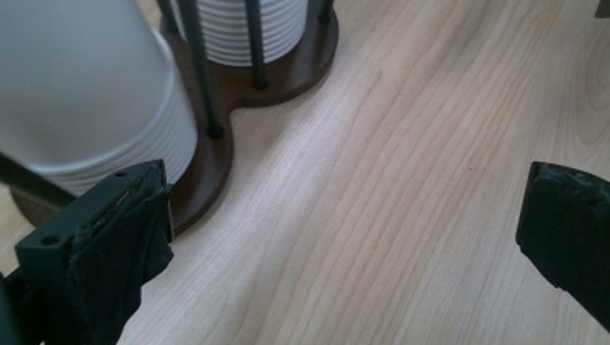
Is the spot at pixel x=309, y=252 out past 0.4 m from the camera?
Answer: no
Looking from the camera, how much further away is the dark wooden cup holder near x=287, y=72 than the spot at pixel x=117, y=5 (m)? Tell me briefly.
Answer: It's 0.103 m farther away.
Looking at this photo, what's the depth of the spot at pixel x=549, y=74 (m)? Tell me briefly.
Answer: 0.238 m from the camera.
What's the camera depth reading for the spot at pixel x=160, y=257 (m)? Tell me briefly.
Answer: Estimated at 0.083 m.
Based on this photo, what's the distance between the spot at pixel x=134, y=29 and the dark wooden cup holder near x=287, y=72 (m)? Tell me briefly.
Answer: 0.104 m or so.
